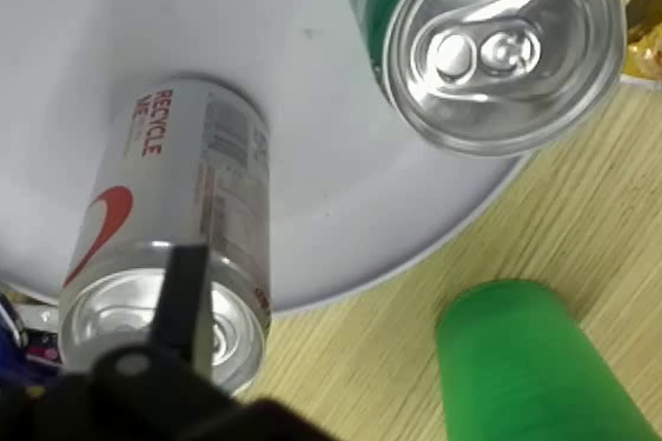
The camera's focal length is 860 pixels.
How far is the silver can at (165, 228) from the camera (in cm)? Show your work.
True size ≈ 5.2 cm
Edges: (85, 218), (268, 242)
Size in pixels = √((268 − 85)² + (242 − 218)²) = 185 px
Distance = focal length × true size ÷ size in pixels = 860 × 5.2 ÷ 185 = 24.2 cm
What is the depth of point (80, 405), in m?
0.110
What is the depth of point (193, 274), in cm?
14.4
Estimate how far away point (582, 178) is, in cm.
33.2
